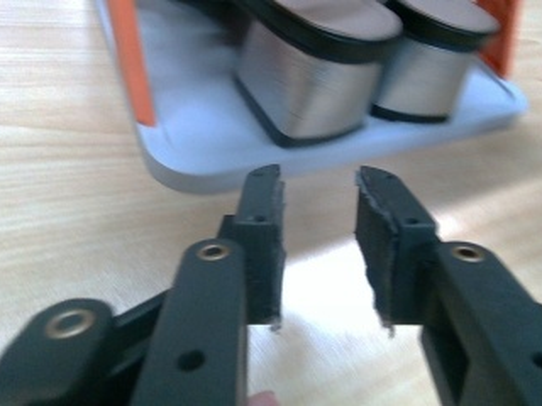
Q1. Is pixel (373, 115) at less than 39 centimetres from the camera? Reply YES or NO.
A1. YES.

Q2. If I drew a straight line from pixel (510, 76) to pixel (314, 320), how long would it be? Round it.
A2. Roughly 26 centimetres.

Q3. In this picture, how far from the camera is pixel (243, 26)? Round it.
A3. Roughly 21 centimetres.

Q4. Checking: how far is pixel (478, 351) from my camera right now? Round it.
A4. Roughly 5 centimetres.

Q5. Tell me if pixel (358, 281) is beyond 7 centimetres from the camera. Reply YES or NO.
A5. YES.

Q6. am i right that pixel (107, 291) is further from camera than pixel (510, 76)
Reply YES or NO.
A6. NO.

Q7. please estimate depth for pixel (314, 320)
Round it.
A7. Roughly 13 centimetres.

